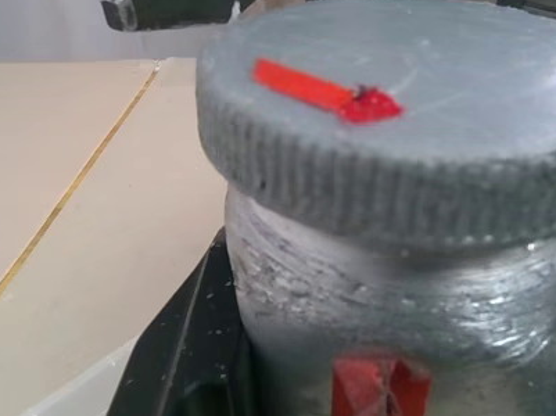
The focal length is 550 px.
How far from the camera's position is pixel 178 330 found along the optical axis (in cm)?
6.7

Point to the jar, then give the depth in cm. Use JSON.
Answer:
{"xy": [412, 316], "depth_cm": 5.3}

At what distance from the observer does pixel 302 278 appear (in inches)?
2.20

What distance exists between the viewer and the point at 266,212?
56 millimetres

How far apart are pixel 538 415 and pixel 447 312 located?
2.1 centimetres

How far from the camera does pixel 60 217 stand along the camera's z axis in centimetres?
39.2

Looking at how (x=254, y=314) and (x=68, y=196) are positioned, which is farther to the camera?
(x=68, y=196)

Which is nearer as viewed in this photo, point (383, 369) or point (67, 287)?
point (383, 369)

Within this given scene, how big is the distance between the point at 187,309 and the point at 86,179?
15.18 inches

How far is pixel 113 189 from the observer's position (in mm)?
416

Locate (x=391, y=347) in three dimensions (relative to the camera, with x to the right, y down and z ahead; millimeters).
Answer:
(12, 14, 55)

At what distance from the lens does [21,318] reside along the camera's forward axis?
0.314 meters

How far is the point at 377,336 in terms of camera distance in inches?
2.15

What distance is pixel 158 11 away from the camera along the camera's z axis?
0.234 feet

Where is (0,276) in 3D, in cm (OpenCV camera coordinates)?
(-16.7, 4.2, 34.5)

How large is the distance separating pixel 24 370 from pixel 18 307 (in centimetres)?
5.0

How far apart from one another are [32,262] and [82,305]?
59mm
